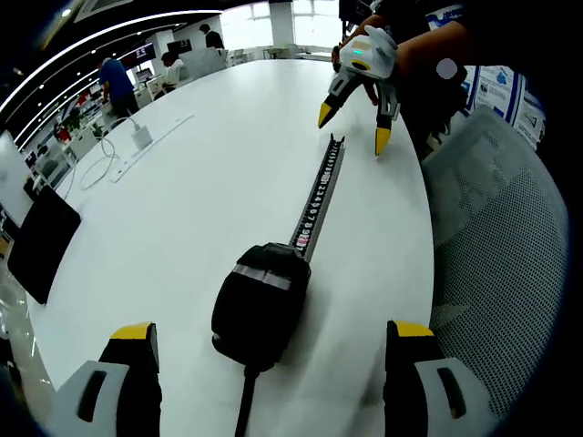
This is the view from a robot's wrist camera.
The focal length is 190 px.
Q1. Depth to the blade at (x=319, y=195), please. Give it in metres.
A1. 0.228 metres

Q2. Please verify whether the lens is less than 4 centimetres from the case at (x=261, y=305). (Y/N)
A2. N

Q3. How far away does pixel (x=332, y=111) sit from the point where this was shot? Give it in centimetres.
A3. 28.2 centimetres

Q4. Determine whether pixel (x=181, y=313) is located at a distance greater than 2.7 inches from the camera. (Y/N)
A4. Y

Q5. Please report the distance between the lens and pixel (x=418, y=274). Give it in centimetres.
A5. 17.2 centimetres

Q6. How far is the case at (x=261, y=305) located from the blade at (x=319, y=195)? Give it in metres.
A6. 0.169 metres

